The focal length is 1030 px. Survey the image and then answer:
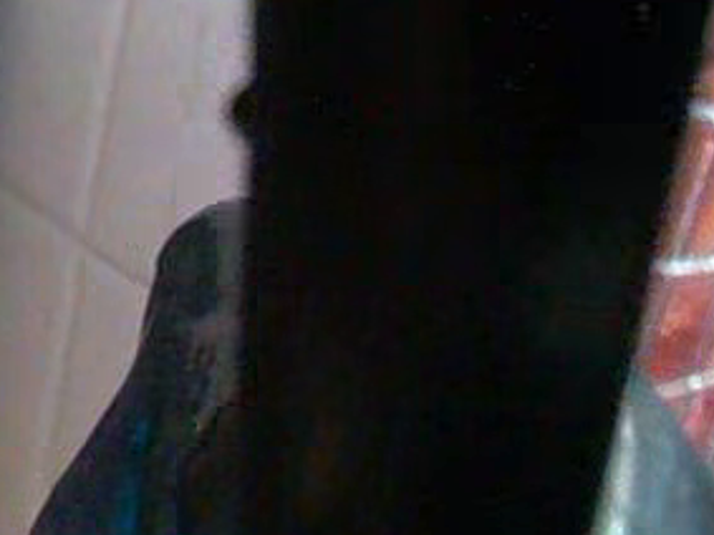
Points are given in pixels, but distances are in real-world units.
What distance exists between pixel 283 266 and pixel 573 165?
16 mm

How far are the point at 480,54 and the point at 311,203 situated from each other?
0.037 feet

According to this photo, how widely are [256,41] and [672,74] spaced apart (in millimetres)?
20

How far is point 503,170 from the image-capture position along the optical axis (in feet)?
0.168

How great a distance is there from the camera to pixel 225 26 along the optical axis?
16.24 inches

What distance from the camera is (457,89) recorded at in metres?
0.050

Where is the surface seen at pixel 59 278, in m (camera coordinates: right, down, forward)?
(-0.152, 0.006, 0.514)

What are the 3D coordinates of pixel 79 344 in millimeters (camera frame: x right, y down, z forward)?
(-139, 38, 504)

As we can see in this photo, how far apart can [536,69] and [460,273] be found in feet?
0.035

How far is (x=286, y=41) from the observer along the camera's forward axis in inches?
2.01

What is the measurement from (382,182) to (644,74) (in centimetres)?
1.4

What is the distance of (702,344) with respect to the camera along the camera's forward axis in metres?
0.385

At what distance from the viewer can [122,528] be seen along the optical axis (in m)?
0.066

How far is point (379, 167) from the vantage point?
0.052 metres

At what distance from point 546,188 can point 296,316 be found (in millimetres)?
14

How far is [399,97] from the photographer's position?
5.1 cm

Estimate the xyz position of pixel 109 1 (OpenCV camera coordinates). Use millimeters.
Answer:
(-116, -125, 468)

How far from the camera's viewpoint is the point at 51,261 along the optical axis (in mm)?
519
